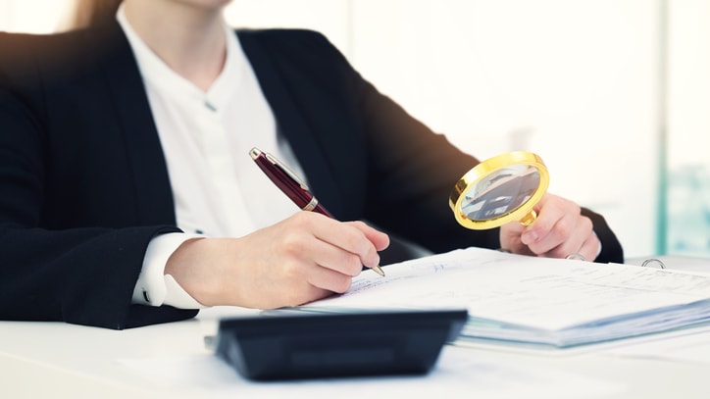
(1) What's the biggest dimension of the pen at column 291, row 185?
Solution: 14.2 cm
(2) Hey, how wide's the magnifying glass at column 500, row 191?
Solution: 8.2 cm
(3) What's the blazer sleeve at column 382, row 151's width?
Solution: 13.9 cm
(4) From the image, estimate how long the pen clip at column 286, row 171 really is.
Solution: 4.5 cm
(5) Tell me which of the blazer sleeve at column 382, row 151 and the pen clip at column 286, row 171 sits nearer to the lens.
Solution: the pen clip
